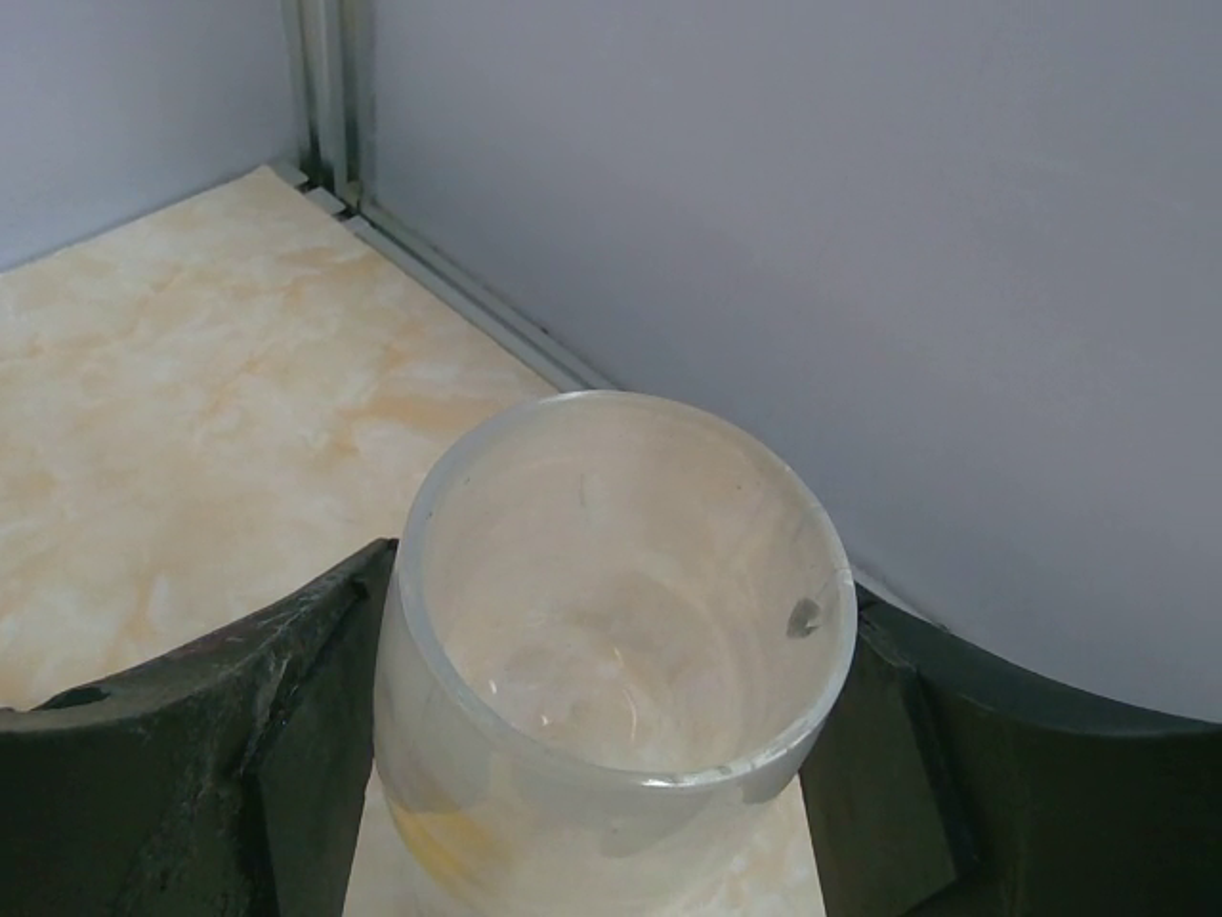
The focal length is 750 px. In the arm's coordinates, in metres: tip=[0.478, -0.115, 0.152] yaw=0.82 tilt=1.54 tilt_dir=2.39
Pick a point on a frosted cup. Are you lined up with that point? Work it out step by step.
Frosted cup: at (621, 621)
Going straight down, the gripper lands at: (592, 566)
Offset right in the image ≈ 0.008 m
Offset up in the image ≈ -0.005 m
Image right, in the arm's axes = (cos(yaw), sin(yaw)) = (cos(0.82), sin(0.82)) = (0.682, 0.731)
Image up, in the arm's axes = (-sin(yaw), cos(yaw)) = (-0.731, 0.682)
Move = offset right × image right + offset up × image up = 0.008 × (0.682, 0.731) + (-0.005) × (-0.731, 0.682) = (0.009, 0.002) m
New position = tip + move = (0.478, -0.115) + (0.009, 0.002) = (0.487, -0.113) m
Distance to move = √(0.009² + 0.002²) = 0.009 m
Lined up (within 0.02 m)? 0.009 < 0.02, so yes
